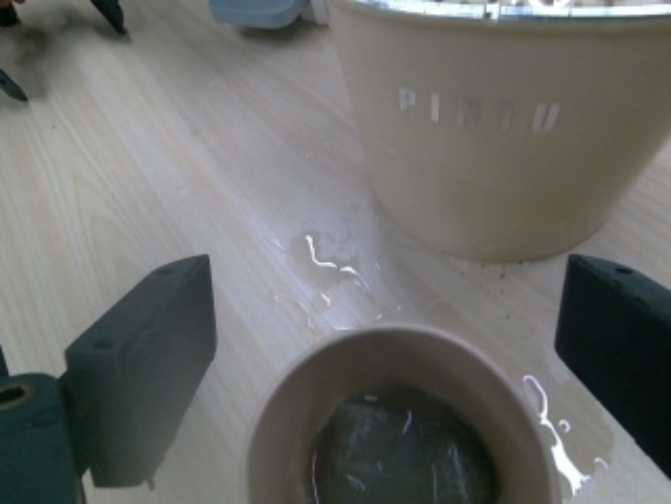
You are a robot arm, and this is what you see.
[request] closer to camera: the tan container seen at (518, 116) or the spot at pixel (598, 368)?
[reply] The spot at pixel (598, 368)
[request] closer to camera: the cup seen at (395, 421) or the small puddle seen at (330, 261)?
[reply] The cup
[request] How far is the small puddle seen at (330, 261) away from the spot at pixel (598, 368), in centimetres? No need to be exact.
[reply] 16 centimetres
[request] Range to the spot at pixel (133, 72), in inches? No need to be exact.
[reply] 14 inches
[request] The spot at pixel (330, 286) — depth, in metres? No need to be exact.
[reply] 0.23 metres
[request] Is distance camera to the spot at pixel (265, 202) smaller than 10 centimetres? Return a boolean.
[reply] False
